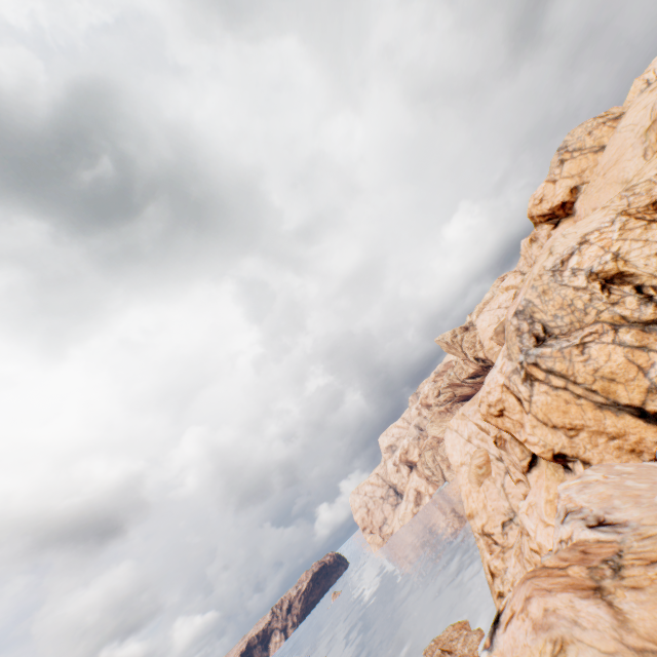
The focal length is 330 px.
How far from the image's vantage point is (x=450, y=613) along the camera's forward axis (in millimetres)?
52250

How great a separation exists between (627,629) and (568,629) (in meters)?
1.26

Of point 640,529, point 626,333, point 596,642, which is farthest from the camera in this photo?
point 626,333

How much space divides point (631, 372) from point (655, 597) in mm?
18416

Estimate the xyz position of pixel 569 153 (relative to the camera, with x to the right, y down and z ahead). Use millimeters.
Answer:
(30938, -22495, 42219)

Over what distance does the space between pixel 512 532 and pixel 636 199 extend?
43.8 m

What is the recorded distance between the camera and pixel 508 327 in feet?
99.6

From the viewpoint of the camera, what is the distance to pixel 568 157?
42.3 meters

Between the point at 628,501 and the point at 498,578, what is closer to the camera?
the point at 628,501

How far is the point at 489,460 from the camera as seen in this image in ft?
161

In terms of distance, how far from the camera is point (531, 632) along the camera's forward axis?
9039 millimetres

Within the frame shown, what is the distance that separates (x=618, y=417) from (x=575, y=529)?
613 inches

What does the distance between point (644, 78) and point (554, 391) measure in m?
49.4

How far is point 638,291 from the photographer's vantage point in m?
22.0

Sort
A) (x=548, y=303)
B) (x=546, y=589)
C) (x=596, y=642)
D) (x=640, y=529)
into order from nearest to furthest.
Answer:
(x=596, y=642) → (x=546, y=589) → (x=640, y=529) → (x=548, y=303)

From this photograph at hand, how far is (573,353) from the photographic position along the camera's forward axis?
24141 mm

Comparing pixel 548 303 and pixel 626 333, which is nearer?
pixel 626 333

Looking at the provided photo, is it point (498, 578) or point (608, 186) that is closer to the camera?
point (608, 186)

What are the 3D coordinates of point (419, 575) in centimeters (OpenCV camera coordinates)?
(2195, 5966, 7938)

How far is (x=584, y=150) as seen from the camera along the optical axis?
4075cm

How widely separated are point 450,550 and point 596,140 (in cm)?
8227

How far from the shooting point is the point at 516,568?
33375 millimetres

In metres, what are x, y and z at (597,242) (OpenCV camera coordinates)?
(19.88, -6.32, 24.23)
